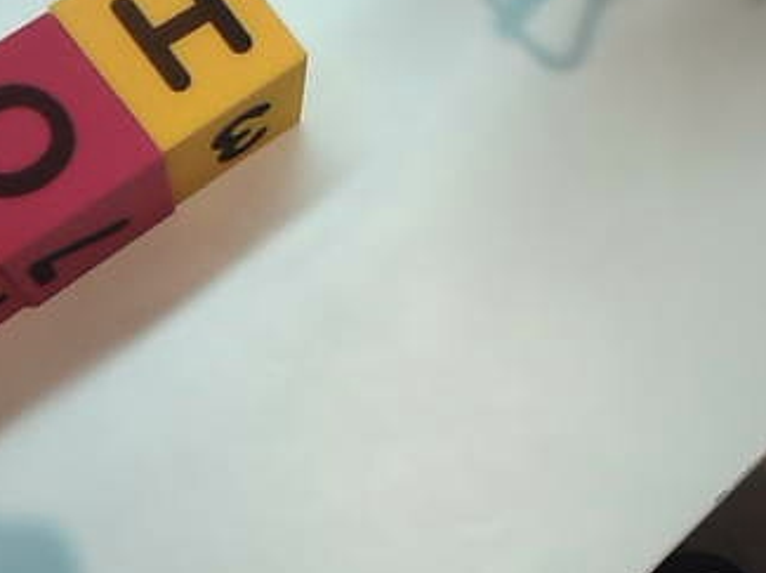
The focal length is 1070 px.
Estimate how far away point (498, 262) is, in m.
0.345
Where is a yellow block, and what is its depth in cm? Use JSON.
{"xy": [187, 41], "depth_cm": 27.3}
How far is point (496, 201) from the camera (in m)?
0.349
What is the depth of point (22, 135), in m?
0.261
